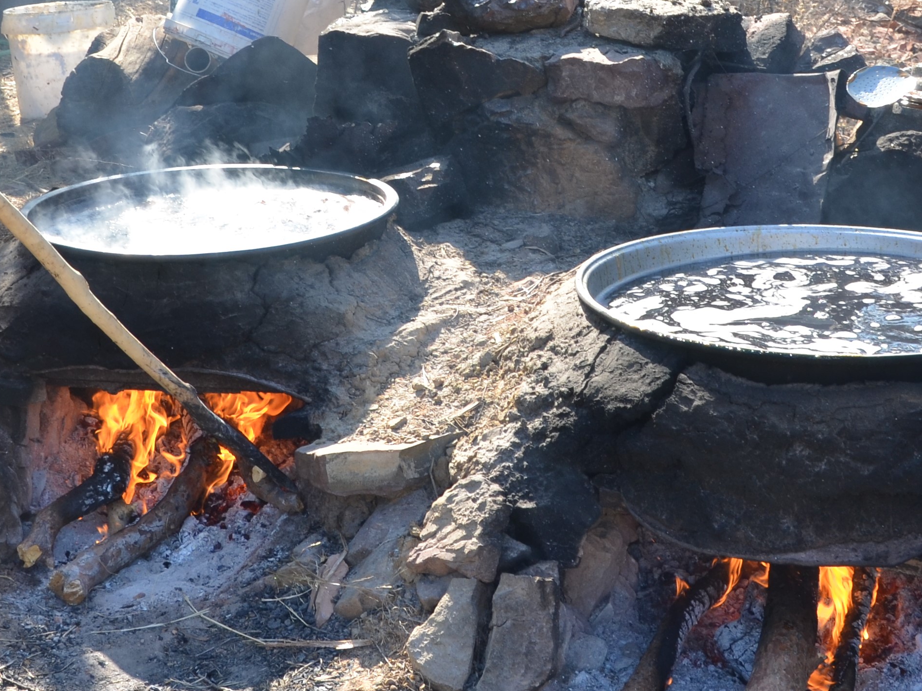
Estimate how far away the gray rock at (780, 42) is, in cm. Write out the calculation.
Endpoints: (779, 12), (779, 73)
True span ≈ 20.3 cm
Span in the image = 73 - 12 = 61 px
Focal length ≈ 1520 px
Depth = focal length × true span / span in the image = 1520 × 20.3 / 61 = 505.8 cm
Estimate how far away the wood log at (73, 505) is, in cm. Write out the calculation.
Endpoints: (18, 557), (130, 459)
True span ≈ 37.2 cm
Span in the image = √((130 - 18)² + (557 - 459)²) = 149 px
Depth = focal length × true span / span in the image = 1520 × 37.2 / 149 = 379.5 cm
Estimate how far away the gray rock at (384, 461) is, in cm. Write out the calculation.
Endpoints: (293, 475), (445, 462)
True span ≈ 34.3 cm
Span in the image = √((445 - 293)² + (475 - 462)²) = 153 px
Depth = focal length × true span / span in the image = 1520 × 34.3 / 153 = 340.8 cm
